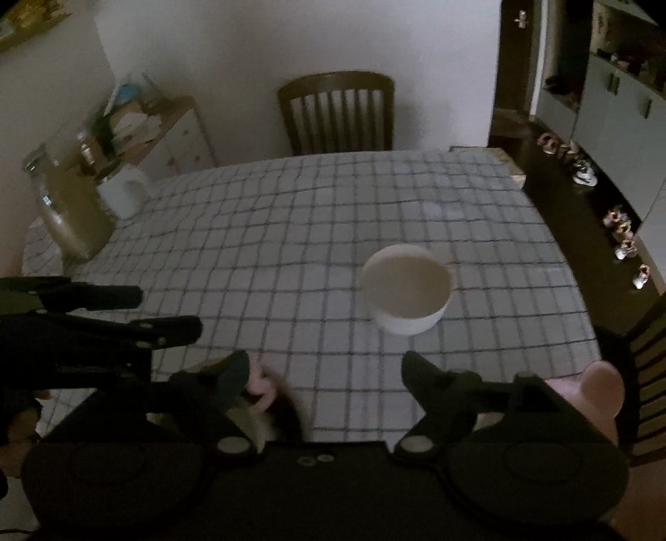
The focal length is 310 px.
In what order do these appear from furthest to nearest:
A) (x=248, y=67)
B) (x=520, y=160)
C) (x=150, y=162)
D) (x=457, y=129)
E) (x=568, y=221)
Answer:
(x=520, y=160) → (x=568, y=221) → (x=457, y=129) → (x=248, y=67) → (x=150, y=162)

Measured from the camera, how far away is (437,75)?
1009 mm

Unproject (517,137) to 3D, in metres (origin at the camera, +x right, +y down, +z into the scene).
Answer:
(1.654, -1.254, 2.109)

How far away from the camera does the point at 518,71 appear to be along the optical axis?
2.062m

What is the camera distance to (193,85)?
1061 mm

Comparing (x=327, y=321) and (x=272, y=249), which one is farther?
(x=272, y=249)

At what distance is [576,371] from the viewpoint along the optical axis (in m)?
0.309

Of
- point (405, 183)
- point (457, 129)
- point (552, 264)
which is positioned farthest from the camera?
point (457, 129)

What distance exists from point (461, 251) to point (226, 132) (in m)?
1.239

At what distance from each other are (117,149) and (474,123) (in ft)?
4.830

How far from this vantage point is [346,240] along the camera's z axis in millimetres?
502

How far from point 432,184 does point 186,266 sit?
1.601 ft

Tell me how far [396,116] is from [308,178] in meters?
0.830

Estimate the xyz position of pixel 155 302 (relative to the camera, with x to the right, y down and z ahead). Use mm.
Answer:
(-292, 34, 474)

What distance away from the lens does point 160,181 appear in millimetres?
725

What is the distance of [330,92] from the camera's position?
110.6cm

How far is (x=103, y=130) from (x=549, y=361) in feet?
4.644

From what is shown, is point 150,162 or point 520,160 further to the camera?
point 520,160

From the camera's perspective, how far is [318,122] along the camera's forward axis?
1.205m

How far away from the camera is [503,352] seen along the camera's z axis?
35.1 centimetres

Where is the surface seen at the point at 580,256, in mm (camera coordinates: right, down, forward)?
(1428, -149, 1314)

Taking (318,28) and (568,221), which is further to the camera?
(568,221)

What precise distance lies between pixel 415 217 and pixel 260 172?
1.192 ft
